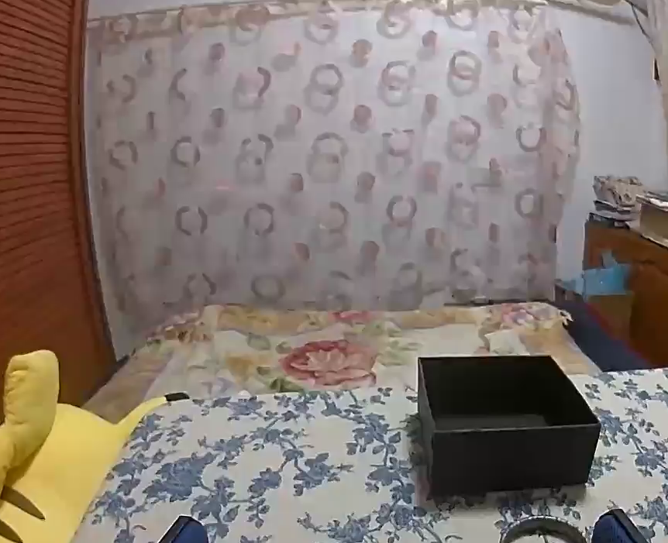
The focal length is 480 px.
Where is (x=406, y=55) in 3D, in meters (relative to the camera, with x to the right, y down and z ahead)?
(0.296, -1.030, 2.063)

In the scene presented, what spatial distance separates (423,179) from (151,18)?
5.120 feet

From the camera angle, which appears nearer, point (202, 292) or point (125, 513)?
point (125, 513)

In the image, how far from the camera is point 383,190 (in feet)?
7.224

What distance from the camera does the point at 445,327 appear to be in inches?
56.40

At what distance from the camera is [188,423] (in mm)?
449

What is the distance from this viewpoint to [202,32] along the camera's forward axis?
6.577 ft

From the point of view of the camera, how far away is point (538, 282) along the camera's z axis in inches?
89.56

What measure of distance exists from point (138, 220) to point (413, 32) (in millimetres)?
1537

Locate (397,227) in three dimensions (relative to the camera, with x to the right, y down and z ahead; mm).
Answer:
(295, -211, 2237)

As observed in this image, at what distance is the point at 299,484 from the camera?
0.345m

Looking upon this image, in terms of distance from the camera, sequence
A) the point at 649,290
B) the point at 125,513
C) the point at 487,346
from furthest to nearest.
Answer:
the point at 649,290
the point at 487,346
the point at 125,513

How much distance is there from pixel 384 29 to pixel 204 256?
1.349 metres

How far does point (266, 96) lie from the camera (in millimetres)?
2091

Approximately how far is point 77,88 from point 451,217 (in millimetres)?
1695

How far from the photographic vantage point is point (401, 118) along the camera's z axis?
6.992 feet

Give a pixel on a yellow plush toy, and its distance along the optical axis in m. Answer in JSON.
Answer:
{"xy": [15, 500], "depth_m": 0.444}
